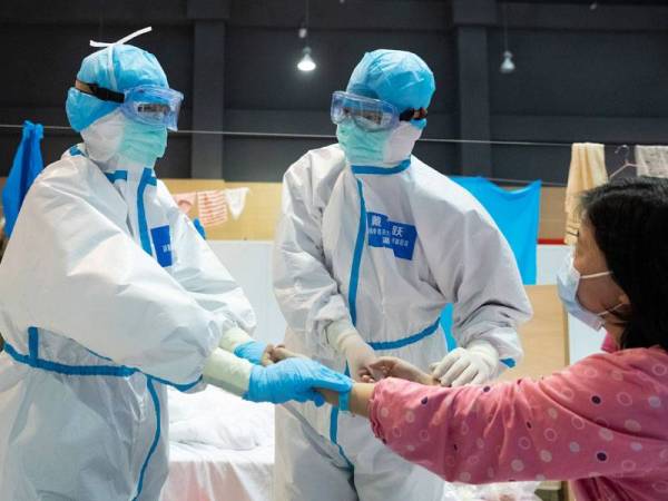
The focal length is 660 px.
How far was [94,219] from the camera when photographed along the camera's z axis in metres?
1.26

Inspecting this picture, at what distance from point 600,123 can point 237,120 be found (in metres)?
4.57

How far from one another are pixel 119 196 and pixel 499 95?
25.2ft

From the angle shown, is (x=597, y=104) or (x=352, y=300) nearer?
(x=352, y=300)

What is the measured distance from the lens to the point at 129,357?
3.85 ft

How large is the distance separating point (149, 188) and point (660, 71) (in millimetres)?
8701

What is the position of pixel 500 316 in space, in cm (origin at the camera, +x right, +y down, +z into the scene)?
(40, 16, 160)

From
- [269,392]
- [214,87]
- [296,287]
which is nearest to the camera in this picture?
[269,392]

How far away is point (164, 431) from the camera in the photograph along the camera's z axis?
4.90 feet

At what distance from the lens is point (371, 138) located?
166 centimetres

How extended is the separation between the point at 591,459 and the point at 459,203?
33.4 inches

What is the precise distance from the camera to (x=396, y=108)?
5.49 feet

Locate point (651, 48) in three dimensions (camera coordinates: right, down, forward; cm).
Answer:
(411, -261, 856)

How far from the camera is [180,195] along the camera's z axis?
5.09m

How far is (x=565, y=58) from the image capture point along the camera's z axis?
27.9ft

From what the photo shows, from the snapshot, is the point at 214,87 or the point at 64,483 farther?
the point at 214,87

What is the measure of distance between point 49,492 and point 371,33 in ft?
25.8

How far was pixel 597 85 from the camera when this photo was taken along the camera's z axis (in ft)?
28.0

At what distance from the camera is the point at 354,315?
5.25 ft

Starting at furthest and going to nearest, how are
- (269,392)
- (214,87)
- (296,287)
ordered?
(214,87)
(296,287)
(269,392)

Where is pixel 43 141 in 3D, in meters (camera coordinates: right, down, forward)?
(-3.44, -1.29, 7.85)

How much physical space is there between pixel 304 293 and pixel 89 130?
611mm

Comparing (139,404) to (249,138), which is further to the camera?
(249,138)
